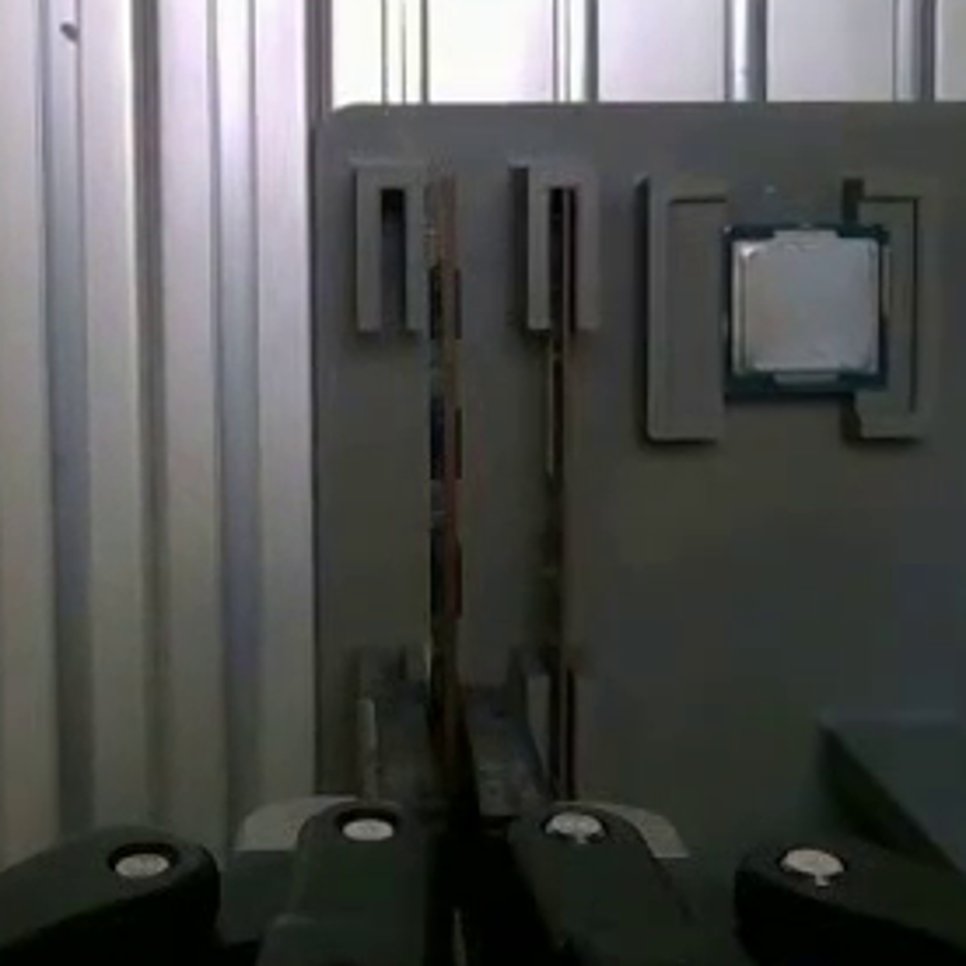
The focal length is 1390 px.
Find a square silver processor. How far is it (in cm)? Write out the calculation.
Pixel: (803, 285)
Edges: (808, 229), (808, 386)
Size in the image = 386 - 229 = 157 px
Physical size: about 3.4 cm
Depth = focal length * physical size / size in the image = 1390 * 3.4 / 157 = 30.1 cm
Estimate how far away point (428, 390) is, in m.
0.31
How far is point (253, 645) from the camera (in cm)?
32.4
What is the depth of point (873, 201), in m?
0.30
